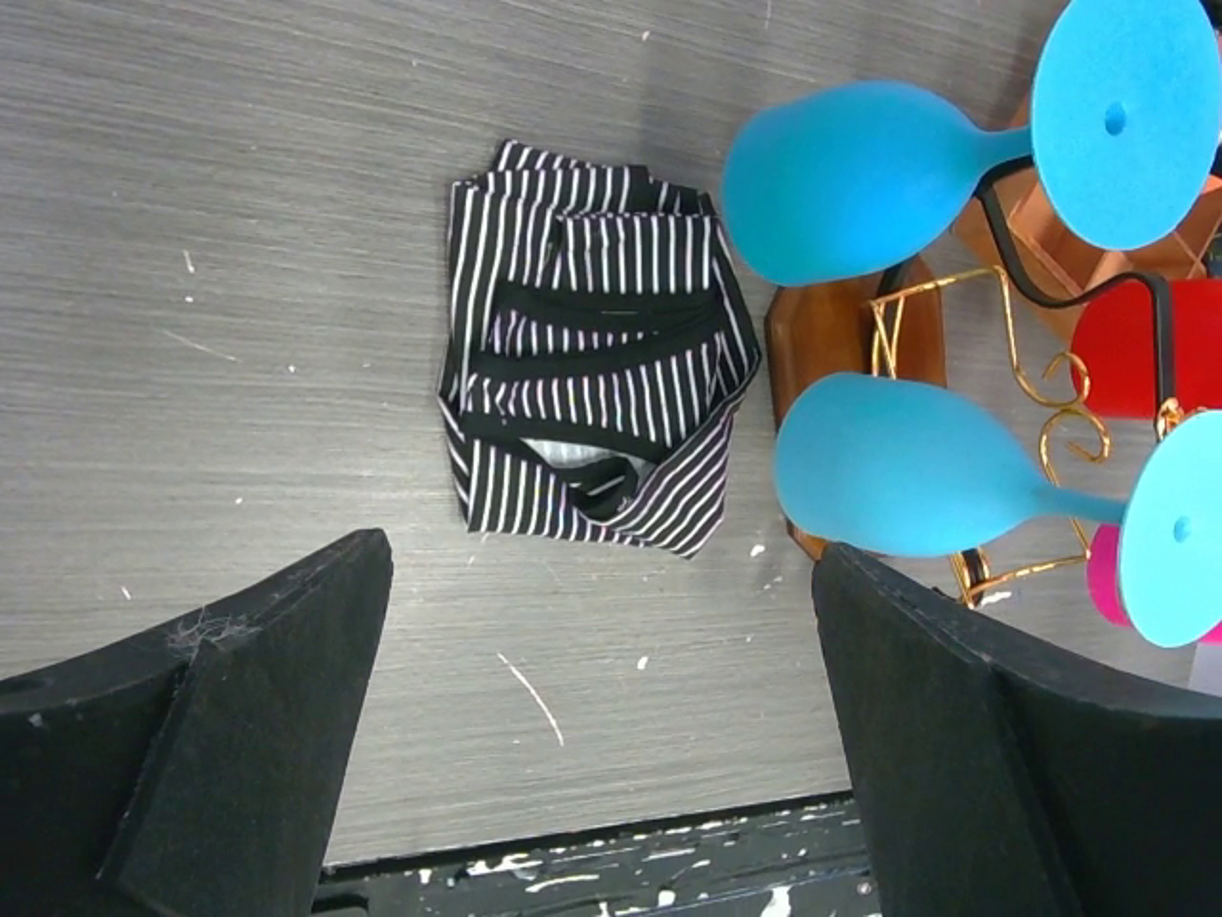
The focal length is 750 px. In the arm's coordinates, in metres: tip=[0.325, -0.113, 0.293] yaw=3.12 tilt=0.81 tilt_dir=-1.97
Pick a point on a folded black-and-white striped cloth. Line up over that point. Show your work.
Folded black-and-white striped cloth: pixel (583, 402)
Going straight down, the gripper lands at: (418, 424)
Offset right in the picture: about 0.089 m
Offset up in the picture: about 0.012 m
Picture right, in the arm's axes = (cos(yaw), sin(yaw)) = (cos(3.12), sin(3.12)) = (-1.000, 0.022)
Picture up, in the arm's axes = (-sin(yaw), cos(yaw)) = (-0.022, -1.000)
Move = offset right * picture right + offset up * picture up = 0.089 * (-1.000, 0.022) + 0.012 * (-0.022, -1.000) = (-0.089, -0.010) m
Goal = tip + move = (0.325, -0.113) + (-0.089, -0.010) = (0.236, -0.123) m
Distance to move = sqrt((-0.089)^2 + (-0.010)^2) = 0.090 m
Lined up already (within 0.02 m)? 0.090 >= 0.02, so no
